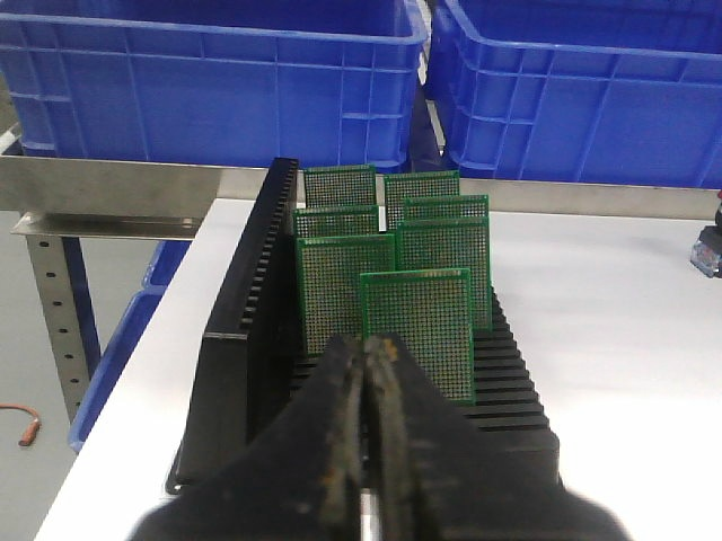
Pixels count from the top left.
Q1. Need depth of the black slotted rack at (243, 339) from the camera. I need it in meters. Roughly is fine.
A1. Approximately 0.25 m

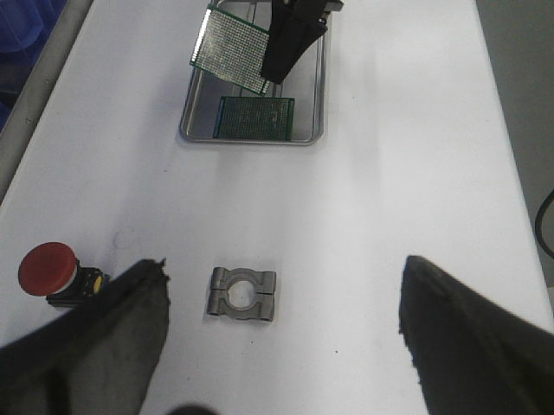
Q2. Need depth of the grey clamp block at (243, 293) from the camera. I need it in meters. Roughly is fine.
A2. Approximately 0.34 m

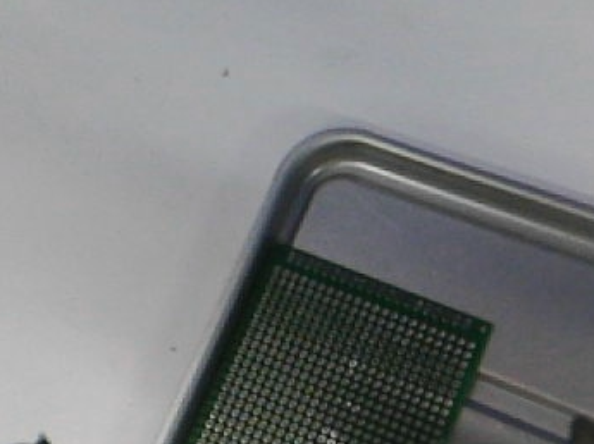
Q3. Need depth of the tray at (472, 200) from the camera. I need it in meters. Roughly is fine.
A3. Approximately 0.21 m

